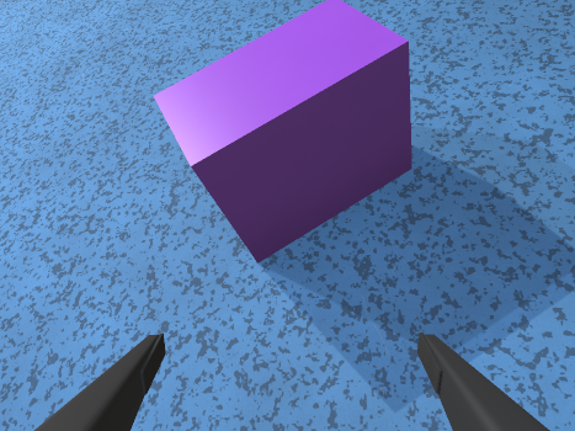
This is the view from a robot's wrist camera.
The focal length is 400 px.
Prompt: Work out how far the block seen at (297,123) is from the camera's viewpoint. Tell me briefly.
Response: It's roughly 16.2 centimetres from the lens.

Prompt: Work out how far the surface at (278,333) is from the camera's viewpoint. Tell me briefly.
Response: It's roughly 18.9 centimetres from the lens.

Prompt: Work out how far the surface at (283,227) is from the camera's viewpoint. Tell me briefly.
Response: It's roughly 20.4 centimetres from the lens.

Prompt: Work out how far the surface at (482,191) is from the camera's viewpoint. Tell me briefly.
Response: It's roughly 20.3 centimetres from the lens.

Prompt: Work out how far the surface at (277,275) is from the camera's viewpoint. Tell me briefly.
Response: It's roughly 20.7 centimetres from the lens.

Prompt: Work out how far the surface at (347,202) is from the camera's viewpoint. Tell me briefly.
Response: It's roughly 21.6 centimetres from the lens.

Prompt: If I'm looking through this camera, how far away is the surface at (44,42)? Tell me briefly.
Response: I'd say 46.2 centimetres.

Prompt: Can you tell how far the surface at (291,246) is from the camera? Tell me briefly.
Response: The surface at (291,246) sits about 21.5 centimetres away.

